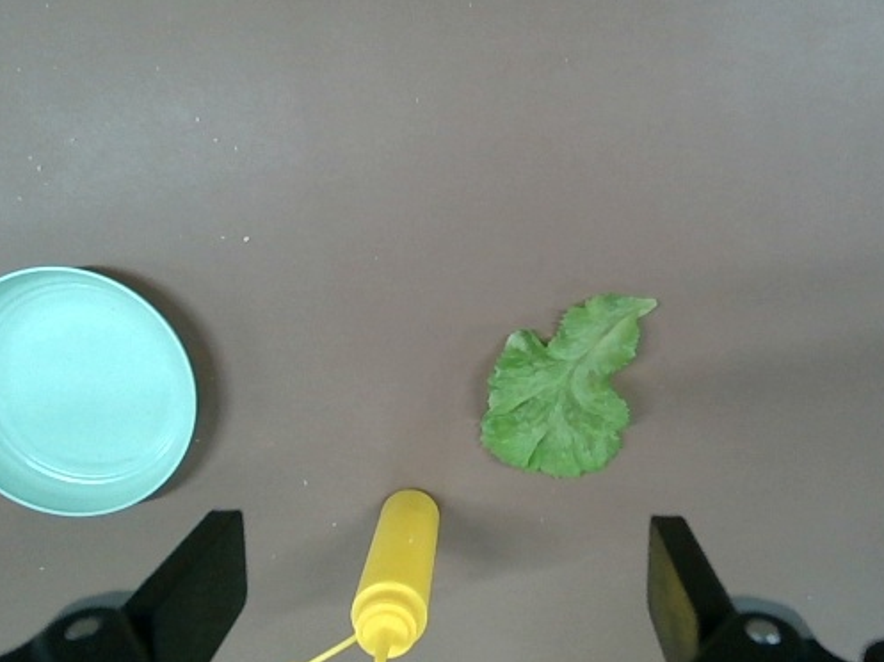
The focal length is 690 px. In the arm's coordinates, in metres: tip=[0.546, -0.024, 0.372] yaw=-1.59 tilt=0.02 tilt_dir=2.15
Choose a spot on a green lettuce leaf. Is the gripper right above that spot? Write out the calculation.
Green lettuce leaf: at (555, 419)
Spot straight below the gripper: (486, 297)
Gap right in the image ≈ 0.054 m
Gap up in the image ≈ -0.096 m
Image right, in the arm's axes = (cos(yaw), sin(yaw)) = (cos(-1.59), sin(-1.59)) = (-0.019, -1.000)
Image up, in the arm's axes = (-sin(yaw), cos(yaw)) = (1.000, -0.019)
Move = gap right × image right + gap up × image up = 0.054 × (-0.019, -1.000) + (-0.096) × (1.000, -0.019) = (-0.097, -0.052) m
Target = tip + move = (0.546, -0.024) + (-0.097, -0.052) = (0.449, -0.076) m
Length of the move = √((-0.097)² + (-0.052)²) = 0.110 m
Lined up (within 0.02 m)? 0.110 ≥ 0.02, so no
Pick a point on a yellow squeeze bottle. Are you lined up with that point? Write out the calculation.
Yellow squeeze bottle: at (393, 593)
Spot straight below the gripper: (486, 297)
Gap right in the image ≈ -0.057 m
Gap up in the image ≈ -0.164 m
Image right, in the arm's axes = (cos(yaw), sin(yaw)) = (cos(-1.59), sin(-1.59)) = (-0.019, -1.000)
Image up, in the arm's axes = (-sin(yaw), cos(yaw)) = (1.000, -0.019)
Move = gap right × image right + gap up × image up = -0.057 × (-0.019, -1.000) + (-0.164) × (1.000, -0.019) = (-0.163, 0.060) m
Target = tip + move = (0.546, -0.024) + (-0.163, 0.060) = (0.383, 0.036) m
Length of the move = √((-0.163)² + 0.060²) = 0.174 m
Lined up (within 0.02 m)? 0.174 ≥ 0.02, so no
